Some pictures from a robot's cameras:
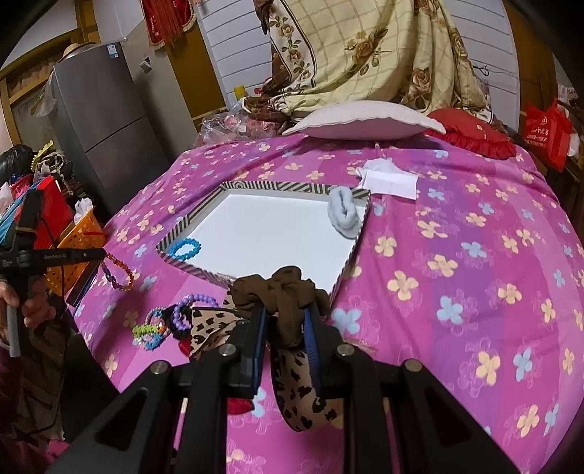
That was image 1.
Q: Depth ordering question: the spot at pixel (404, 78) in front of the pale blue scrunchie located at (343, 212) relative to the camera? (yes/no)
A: No
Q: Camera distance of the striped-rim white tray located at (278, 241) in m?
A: 0.356 m
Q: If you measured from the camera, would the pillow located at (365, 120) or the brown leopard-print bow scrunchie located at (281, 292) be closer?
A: The brown leopard-print bow scrunchie
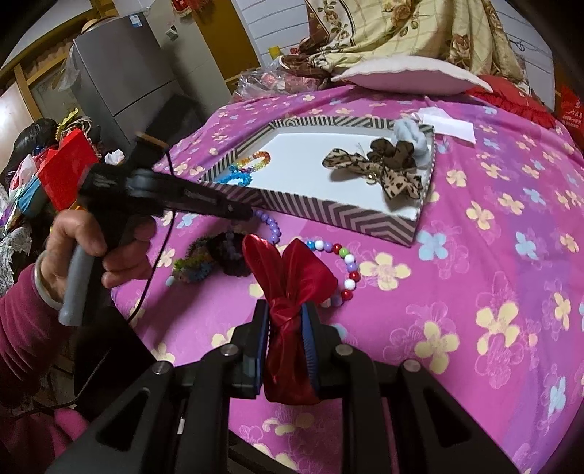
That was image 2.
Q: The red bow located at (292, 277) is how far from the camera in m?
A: 0.134 m
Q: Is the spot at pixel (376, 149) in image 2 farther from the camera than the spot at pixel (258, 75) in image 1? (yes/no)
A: No
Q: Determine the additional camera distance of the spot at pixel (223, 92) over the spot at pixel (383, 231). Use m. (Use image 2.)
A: 1.169 m
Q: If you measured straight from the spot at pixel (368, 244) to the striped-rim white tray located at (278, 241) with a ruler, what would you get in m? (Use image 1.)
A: 0.141 m
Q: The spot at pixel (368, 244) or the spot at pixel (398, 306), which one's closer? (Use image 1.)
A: The spot at pixel (398, 306)
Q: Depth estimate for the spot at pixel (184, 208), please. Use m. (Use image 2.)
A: 0.164 m
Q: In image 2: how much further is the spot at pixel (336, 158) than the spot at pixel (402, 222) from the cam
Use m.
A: 0.097 m
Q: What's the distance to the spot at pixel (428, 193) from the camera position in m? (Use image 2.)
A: 0.212 m
